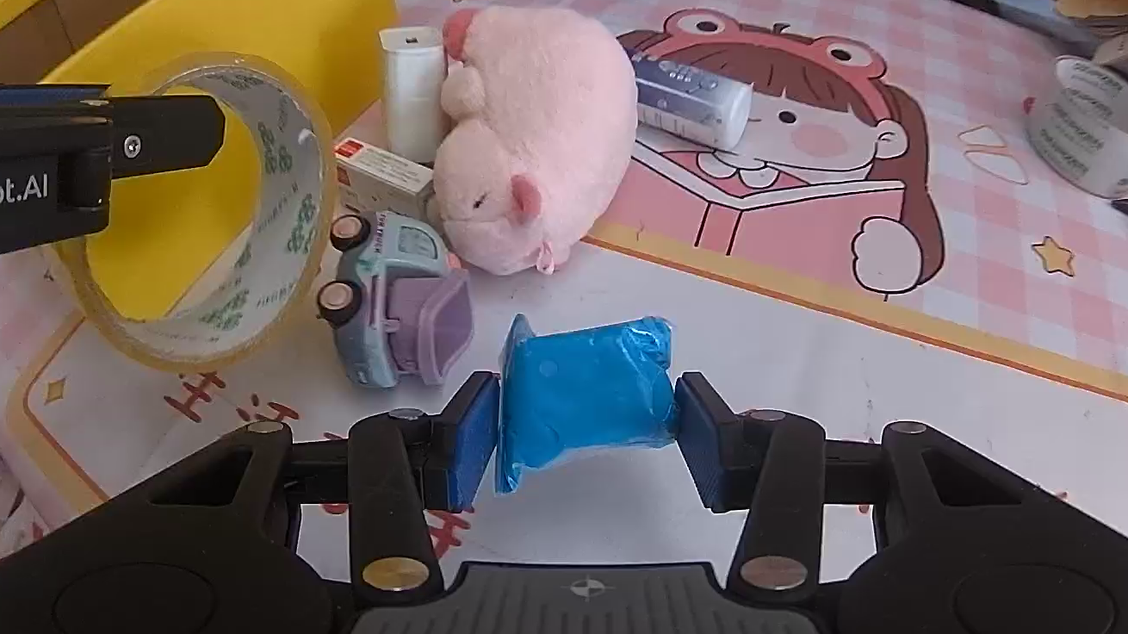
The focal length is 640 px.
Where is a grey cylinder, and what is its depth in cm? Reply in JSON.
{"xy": [690, 97], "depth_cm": 28.2}
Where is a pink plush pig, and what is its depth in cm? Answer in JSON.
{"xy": [530, 145], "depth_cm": 22.0}
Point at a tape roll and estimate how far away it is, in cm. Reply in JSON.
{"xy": [1094, 123], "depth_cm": 25.9}
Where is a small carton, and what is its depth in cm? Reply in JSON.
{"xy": [380, 175], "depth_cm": 24.9}
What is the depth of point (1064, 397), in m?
0.198
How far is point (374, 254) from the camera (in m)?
0.204
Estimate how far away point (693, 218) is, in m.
0.270
